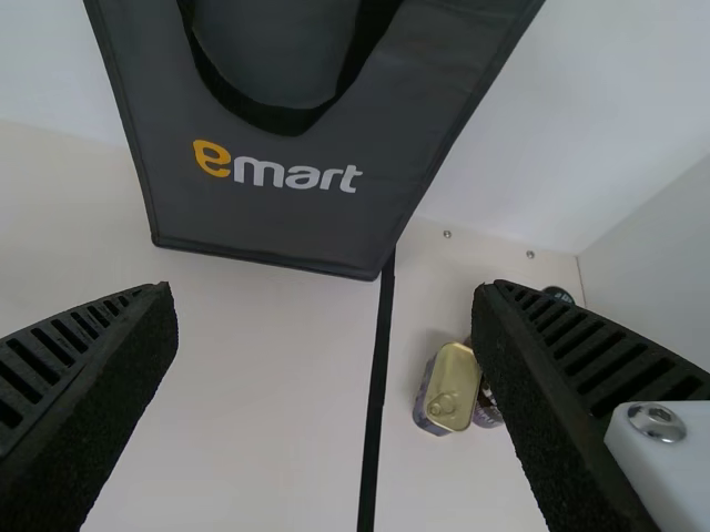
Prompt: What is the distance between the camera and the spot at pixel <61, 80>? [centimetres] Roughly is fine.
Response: I'd say 53 cm.

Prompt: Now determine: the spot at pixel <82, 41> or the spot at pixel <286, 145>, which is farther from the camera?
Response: The spot at pixel <82, 41>.

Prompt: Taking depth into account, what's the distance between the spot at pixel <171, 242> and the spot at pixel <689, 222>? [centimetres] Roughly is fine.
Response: My estimate is 63 cm.

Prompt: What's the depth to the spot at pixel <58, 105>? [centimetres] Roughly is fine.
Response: 56 cm.

